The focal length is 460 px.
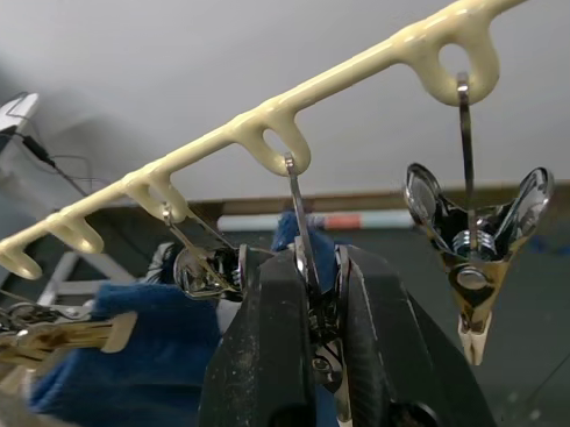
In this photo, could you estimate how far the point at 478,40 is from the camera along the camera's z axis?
9.4 centimetres

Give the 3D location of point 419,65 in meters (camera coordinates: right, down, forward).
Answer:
(0.029, -0.032, 0.099)

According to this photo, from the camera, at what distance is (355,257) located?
0.292 feet

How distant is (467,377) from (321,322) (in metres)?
0.03

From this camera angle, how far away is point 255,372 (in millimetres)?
63

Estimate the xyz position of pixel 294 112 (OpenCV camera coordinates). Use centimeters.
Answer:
(0.2, -2.5, 11.2)

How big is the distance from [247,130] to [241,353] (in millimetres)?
64

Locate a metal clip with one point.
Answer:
[308, 275]

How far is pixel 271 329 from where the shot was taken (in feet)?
0.23

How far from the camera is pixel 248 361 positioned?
0.214ft

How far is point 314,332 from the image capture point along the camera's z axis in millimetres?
92

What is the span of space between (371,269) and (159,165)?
0.07 meters

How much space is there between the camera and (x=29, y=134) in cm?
99.6

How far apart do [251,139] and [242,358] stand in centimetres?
6.5

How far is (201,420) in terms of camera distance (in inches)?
2.41
